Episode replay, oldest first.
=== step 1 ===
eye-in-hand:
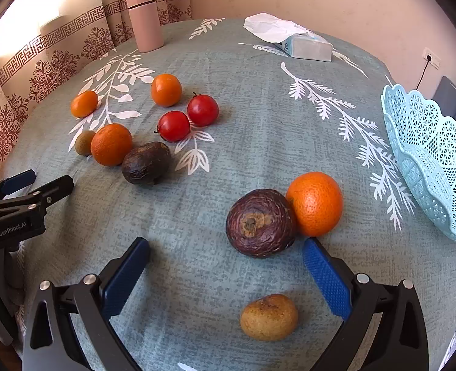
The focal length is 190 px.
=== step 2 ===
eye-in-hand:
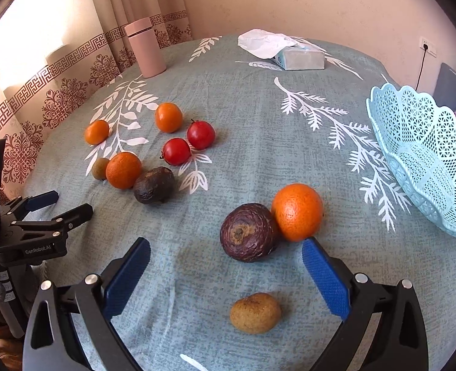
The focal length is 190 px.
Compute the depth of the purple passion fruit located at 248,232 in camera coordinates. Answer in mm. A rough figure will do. 114 millimetres
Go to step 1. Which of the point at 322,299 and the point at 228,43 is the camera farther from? the point at 228,43
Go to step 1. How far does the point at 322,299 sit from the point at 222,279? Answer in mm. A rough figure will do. 62 millimetres
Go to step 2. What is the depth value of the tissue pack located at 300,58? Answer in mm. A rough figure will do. 270 millimetres
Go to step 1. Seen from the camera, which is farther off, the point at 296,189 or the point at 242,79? the point at 242,79
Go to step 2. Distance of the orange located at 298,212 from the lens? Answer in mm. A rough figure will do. 106 millimetres
